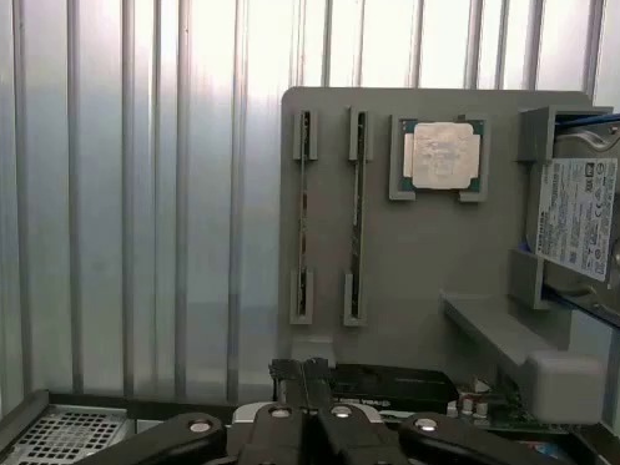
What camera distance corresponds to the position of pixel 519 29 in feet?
1.10

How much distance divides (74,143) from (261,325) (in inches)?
7.49

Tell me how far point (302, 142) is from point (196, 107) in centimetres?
8.7

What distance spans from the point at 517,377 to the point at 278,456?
0.614ft

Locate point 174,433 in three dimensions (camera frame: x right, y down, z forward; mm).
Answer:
(-27, 40, 96)

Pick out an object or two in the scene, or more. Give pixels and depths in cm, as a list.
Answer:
- CPU (442, 152): 32.6 cm
- grey tray (416, 289): 34.9 cm
- hard drive (609, 226): 25.1 cm
- dark expansion card (392, 388): 29.9 cm
- ram (354, 216): 33.7 cm

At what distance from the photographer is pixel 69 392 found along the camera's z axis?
0.37 m

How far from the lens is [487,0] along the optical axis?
335mm

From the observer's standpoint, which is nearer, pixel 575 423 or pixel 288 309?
pixel 575 423

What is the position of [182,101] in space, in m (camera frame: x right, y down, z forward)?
(-0.090, -0.093, 0.341)

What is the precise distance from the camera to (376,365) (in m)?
0.34

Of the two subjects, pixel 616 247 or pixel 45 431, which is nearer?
pixel 616 247

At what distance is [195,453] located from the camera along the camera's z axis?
92 mm

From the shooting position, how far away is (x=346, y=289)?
0.33 meters

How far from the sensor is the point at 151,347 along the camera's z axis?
0.36m

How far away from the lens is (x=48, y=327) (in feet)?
1.19

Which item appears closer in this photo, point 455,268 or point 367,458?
point 367,458

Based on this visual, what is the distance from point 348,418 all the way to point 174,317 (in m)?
0.28
